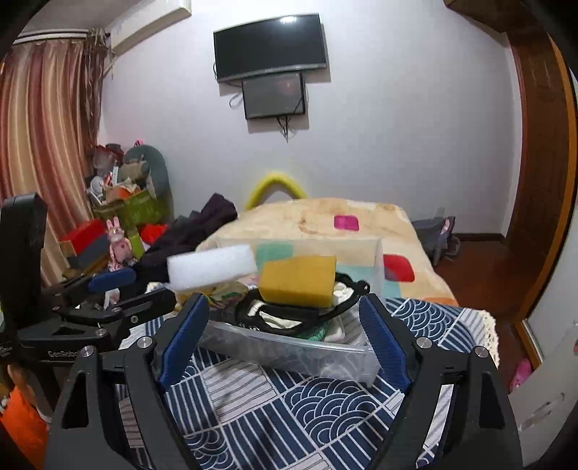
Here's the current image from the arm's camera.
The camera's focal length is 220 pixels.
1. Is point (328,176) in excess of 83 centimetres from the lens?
yes
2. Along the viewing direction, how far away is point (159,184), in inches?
59 inches
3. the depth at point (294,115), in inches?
51 inches
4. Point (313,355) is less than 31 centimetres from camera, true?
yes
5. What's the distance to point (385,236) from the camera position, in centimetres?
65 centimetres
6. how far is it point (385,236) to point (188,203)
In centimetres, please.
157 centimetres
